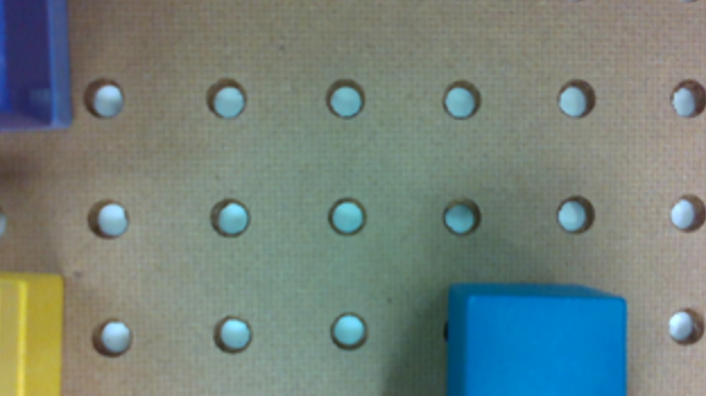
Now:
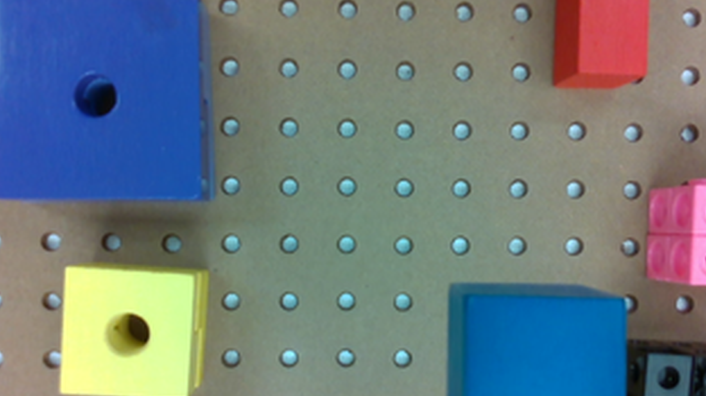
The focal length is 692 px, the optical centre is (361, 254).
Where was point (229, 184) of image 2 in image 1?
[103, 96]
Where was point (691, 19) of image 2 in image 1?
out of view
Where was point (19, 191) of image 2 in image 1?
out of view
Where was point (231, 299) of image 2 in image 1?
[115, 334]
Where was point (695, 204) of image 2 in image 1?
out of view
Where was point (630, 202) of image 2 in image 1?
out of view
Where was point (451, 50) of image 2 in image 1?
out of view
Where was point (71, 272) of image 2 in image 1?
out of view
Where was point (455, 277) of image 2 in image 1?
[566, 277]
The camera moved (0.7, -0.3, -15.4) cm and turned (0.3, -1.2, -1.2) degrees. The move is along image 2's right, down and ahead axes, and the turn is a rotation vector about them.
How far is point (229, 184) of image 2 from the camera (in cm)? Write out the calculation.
Same point in image 1: (103, 96)
Lens distortion: small
Corrected for the turn = (103, 96) rotated by (-0.3, 1.2, 1.2) degrees = (123, 96)
Shift in x = 123 - 229 = -106 px
Pixels from centre = 123 - 361 = -238 px
Depth = (focal length * move right - pixels from centre * move ahead) / shift = (692 * 0.7 - (-238) * (-15.4)) / (-106) = (484.4 - 3665.2) / (-106) = -3180.8 / (-106) = 30.0 cm
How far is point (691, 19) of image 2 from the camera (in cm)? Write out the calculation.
Same point in image 1: out of view, so can't triangulate
Depth ≈ 31.1 cm
